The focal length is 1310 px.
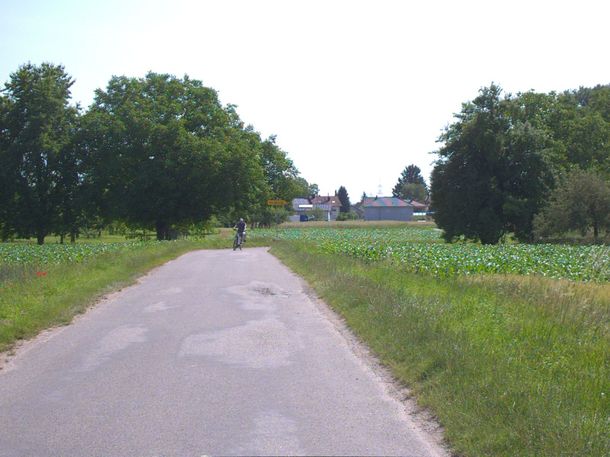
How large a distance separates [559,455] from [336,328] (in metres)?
9.30

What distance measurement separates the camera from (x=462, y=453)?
26.5 ft

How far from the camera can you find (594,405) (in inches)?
347

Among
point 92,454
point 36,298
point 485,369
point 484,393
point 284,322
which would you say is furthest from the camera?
point 36,298

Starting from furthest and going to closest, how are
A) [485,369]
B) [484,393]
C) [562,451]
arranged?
1. [485,369]
2. [484,393]
3. [562,451]

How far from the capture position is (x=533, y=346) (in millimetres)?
11702

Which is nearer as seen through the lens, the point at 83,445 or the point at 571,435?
the point at 571,435

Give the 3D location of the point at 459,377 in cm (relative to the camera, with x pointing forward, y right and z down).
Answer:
(1000, 118, 114)

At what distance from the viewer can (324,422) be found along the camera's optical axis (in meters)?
9.49

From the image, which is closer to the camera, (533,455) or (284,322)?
(533,455)

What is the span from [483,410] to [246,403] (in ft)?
6.87

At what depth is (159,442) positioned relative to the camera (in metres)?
8.58

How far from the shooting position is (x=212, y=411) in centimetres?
983

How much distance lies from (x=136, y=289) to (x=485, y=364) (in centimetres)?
1683

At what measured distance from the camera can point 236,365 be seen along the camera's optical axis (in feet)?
41.7

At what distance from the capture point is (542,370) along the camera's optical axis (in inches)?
410

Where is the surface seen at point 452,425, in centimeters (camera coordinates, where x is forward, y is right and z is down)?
(908, 102, 136)

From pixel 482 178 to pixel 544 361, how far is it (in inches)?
2699

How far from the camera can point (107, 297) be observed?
22.8m

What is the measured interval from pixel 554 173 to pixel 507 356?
6935 centimetres

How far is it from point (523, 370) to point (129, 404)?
123 inches

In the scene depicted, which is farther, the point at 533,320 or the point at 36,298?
the point at 36,298

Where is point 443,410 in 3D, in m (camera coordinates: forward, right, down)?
(9.49, 1.01, 1.31)
